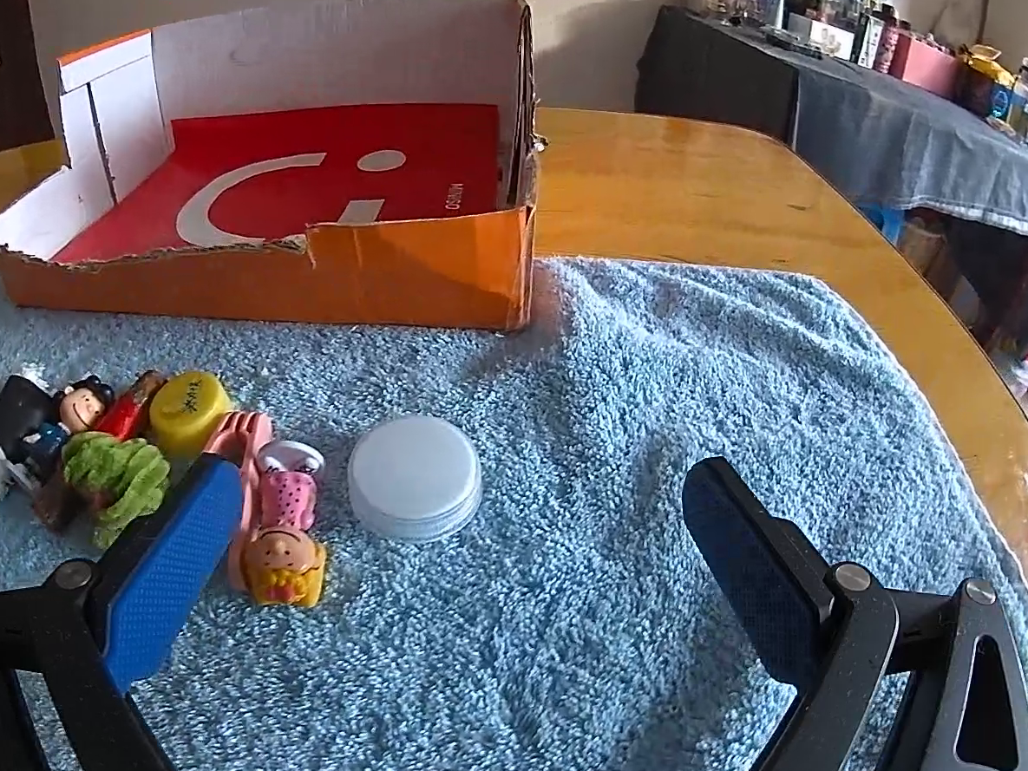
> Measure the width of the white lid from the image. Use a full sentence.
To fit around the white lid, the fingers should spread 1.5 in.
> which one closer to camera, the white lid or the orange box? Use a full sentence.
Between the white lid and the orange box, the lens is nearest to the white lid.
